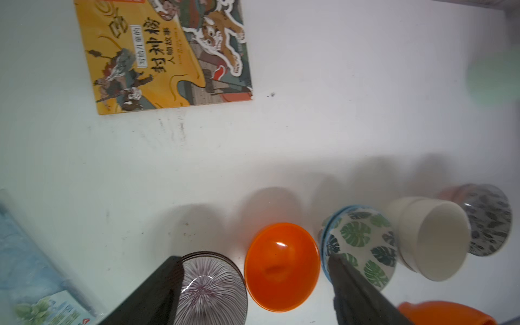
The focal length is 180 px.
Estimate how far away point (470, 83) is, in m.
0.421
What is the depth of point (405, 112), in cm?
38.2
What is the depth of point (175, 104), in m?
0.282
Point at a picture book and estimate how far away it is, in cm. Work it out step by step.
Pixel: (169, 56)
Opposite edges: (85, 58), (246, 41)
Size in pixels = √((246 - 85)² + (58 - 41)²) = 162 px
True size ≈ 23.3 cm
Depth = focal length × true size / size in pixels = 180 × 23.3 / 162 = 25.9 cm
